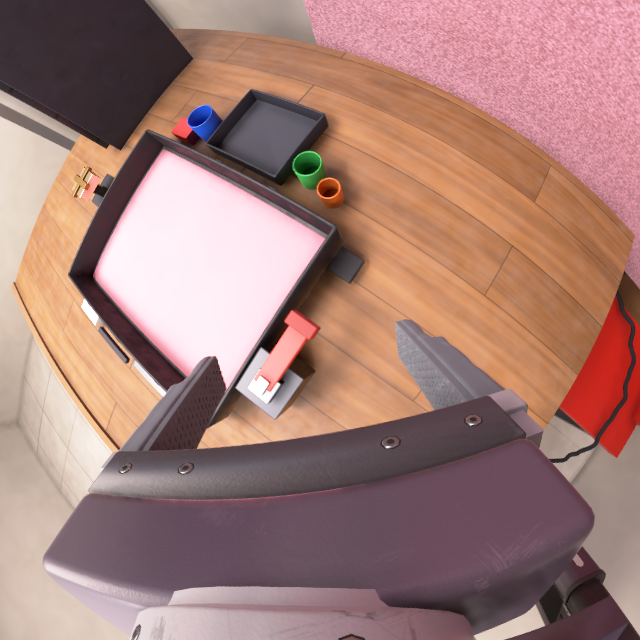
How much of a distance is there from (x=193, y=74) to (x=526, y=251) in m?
1.012

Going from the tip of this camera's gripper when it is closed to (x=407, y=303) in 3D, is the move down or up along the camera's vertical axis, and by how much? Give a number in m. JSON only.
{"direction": "up", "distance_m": 0.053}

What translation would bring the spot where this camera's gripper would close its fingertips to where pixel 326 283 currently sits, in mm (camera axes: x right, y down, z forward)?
(20, -92, 391)

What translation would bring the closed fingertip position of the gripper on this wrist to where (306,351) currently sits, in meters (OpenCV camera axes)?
(-0.018, 0.037, 0.397)

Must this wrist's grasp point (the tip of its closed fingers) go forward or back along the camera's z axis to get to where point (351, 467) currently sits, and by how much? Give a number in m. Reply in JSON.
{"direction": "back", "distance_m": 0.125}

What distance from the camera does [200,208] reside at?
0.621m

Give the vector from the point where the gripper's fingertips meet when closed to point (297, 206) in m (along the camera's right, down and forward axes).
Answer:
(-0.031, -0.216, 0.312)

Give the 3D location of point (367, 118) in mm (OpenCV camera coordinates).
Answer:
(103, -439, 562)

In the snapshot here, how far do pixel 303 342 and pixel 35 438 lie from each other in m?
3.205

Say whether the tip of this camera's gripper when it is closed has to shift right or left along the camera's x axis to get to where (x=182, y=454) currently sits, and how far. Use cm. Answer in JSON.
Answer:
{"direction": "left", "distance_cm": 2.9}

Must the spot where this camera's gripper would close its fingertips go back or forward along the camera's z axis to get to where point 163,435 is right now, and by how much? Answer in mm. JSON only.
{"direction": "back", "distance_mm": 80}

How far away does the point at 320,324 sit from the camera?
0.576m

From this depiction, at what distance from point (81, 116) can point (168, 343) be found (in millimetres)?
680

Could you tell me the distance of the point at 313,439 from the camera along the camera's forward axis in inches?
2.80

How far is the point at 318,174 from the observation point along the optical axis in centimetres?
52.7

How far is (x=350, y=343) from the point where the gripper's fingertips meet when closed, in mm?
387

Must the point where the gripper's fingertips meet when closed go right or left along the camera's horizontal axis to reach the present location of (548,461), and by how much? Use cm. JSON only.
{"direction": "right", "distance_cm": 5.2}

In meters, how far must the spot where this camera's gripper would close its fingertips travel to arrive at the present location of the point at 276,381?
0.298

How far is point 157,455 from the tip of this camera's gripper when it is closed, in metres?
0.120

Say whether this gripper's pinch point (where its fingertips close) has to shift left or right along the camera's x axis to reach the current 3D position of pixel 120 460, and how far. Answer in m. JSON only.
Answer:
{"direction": "left", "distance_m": 0.050}
